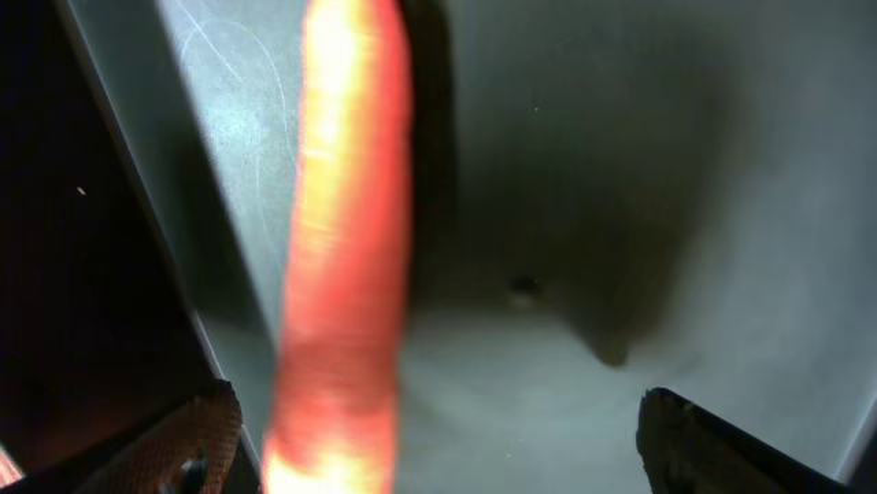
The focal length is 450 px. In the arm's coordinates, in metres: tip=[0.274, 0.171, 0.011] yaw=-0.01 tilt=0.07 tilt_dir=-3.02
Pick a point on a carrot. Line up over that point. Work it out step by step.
Carrot: pixel (330, 441)
Spot straight below the gripper: (441, 357)
Gap right in the image ~ -0.020 m
Gap up in the image ~ -0.001 m
Image right, in the arm's axes = (cos(yaw), sin(yaw)) = (cos(-0.01), sin(-0.01)) = (1.000, -0.010)
Image up, in the arm's axes = (-sin(yaw), cos(yaw)) = (0.010, 1.000)
Move = gap right * image right + gap up * image up = -0.020 * (1.000, -0.010) + (-0.001) * (0.010, 1.000) = (-0.020, -0.001) m
Target = tip + move = (0.274, 0.171) + (-0.020, -0.001) = (0.254, 0.170) m
Length of the move = sqrt((-0.020)**2 + (-0.001)**2) = 0.02002 m
Lined up before moving (within 0.02 m)? 0.02002 >= 0.02, so no
